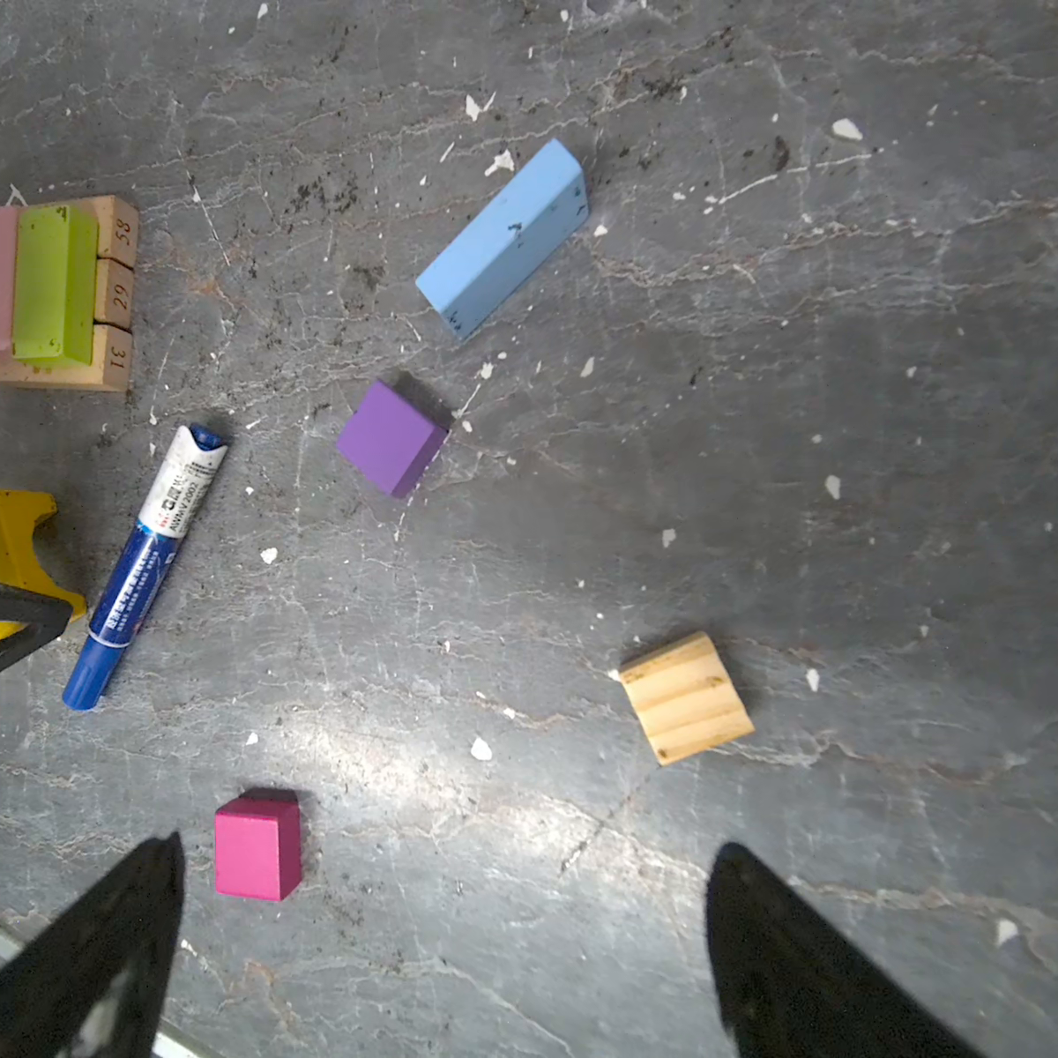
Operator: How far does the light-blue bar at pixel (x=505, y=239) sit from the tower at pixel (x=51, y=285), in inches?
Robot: 7.6 inches.
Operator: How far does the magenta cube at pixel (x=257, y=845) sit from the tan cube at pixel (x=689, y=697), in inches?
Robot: 6.6 inches.
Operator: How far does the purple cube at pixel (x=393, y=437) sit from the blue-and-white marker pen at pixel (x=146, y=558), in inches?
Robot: 4.6 inches.
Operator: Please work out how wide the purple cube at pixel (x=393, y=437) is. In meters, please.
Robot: 0.033 meters.
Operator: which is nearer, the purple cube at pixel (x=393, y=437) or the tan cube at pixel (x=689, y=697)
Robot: The tan cube.
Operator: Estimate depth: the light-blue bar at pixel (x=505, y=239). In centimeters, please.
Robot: 19.0 centimeters.
